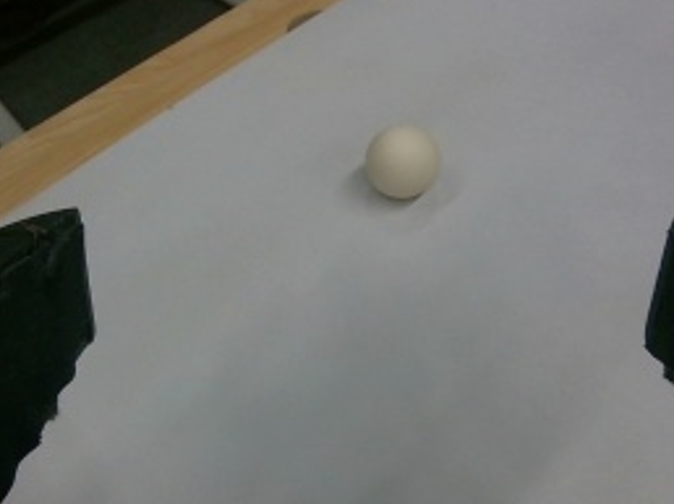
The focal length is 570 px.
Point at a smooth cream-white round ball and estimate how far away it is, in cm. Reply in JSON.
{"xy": [403, 152], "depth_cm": 29.6}
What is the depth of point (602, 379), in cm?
24.2
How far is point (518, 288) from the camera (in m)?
0.275
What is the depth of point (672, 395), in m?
0.234
